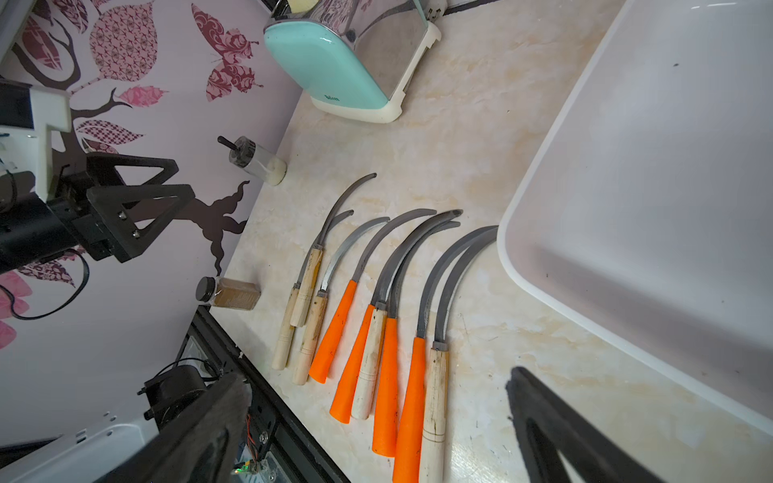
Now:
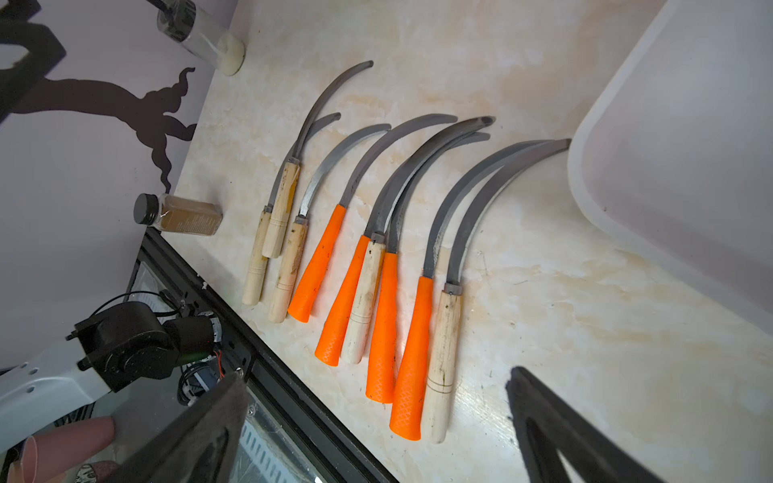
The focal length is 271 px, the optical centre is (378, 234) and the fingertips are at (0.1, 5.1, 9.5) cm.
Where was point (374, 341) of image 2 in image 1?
[379, 398]
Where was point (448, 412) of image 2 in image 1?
[442, 463]
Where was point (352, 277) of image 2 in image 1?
[360, 340]
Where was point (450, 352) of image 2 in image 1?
[439, 403]
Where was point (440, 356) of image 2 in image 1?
[431, 406]
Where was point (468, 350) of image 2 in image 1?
[456, 402]
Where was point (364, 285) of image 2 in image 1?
[370, 346]
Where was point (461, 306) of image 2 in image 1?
[447, 362]
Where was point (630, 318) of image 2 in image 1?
[580, 365]
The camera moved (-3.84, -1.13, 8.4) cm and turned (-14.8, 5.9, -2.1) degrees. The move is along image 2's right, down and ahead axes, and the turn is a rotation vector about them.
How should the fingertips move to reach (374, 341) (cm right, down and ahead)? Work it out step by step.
Match in image 1: (379, 398)
Lens distortion: small, but non-square pixels can throw off triangulation
Depth ≈ 29.9 cm
Right of the camera ≈ -0.4 cm
Down from the camera ≈ 11.1 cm
Offset = (right, down, depth) − fingertips = (-0.4, 11.1, 29.9) − (0.1, 5.1, 9.5) = (-0.5, 6.0, 20.4) cm
Between the fingers? no
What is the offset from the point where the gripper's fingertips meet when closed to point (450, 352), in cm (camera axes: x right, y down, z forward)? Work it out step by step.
Match in image 1: (439, 403)
Lens distortion: small
Corrected for the turn = (439, 403) rotated by (14.8, -5.9, 2.1) degrees = (401, 317)
Disparity in x = 401 − 450 = -49 px
Pixels from centre = 401 − 378 = 23 px
Depth = (focal length × move right − pixels from centre × move ahead) / disparity = (271 × (-3.84) − 23 × 8.4) / (-49) = (-1040.64 − 193.2) / (-49) = -1233.84 / (-49) = 25.2 cm
Right of the camera ≈ 6.7 cm
Down from the camera ≈ 10.3 cm
Offset = (right, down, depth) − fingertips = (6.7, 10.3, 25.2) − (0.1, 5.1, 9.5) = (6.6, 5.2, 15.7) cm
Between the fingers? no
